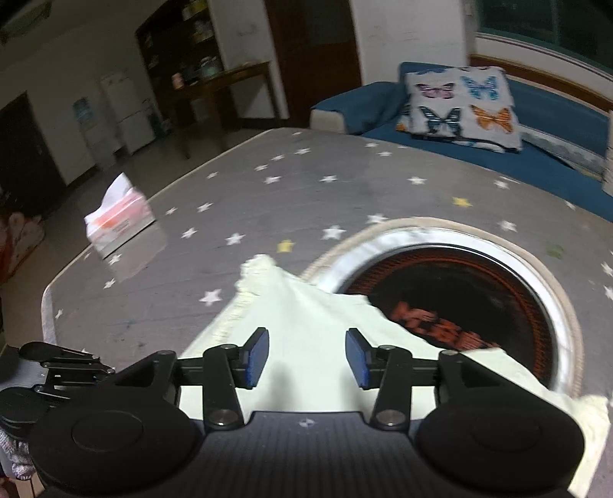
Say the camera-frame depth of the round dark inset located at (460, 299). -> Around 255 mm
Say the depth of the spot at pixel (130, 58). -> Around 3116 mm
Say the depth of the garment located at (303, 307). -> Around 275 mm
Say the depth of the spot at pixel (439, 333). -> Around 235 mm
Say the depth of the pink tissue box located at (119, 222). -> Around 409 mm
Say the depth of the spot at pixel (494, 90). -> Around 1042 mm
